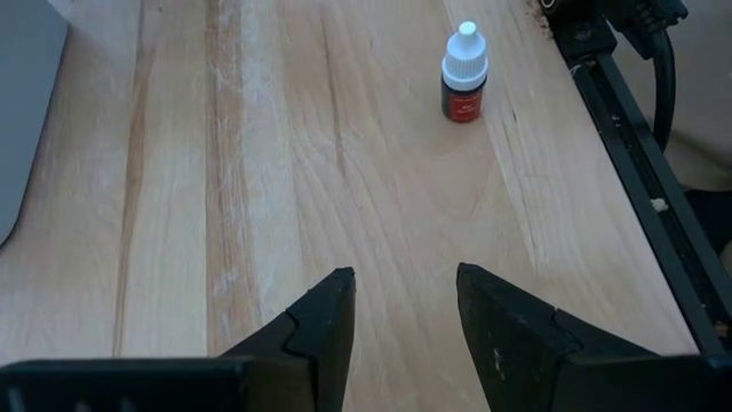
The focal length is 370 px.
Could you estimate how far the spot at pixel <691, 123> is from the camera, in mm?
419 mm.

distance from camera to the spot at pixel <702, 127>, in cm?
41.7 cm.

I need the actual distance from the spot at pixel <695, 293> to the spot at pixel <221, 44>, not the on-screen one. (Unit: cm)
25.5 cm.

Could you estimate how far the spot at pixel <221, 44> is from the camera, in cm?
21.6 cm.

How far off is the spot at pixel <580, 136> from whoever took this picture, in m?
0.153 m.

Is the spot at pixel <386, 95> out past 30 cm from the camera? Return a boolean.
False

